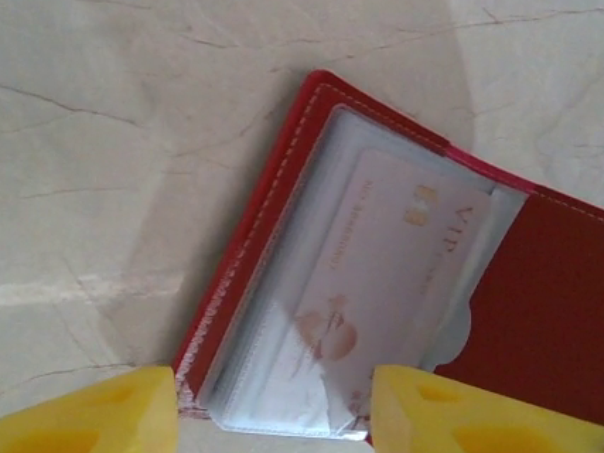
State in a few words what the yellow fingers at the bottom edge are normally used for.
gripping objects

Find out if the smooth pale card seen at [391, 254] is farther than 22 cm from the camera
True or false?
False.

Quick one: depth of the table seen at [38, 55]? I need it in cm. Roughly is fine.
Roughly 12 cm.

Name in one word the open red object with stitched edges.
wallet

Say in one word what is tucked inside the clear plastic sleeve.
card

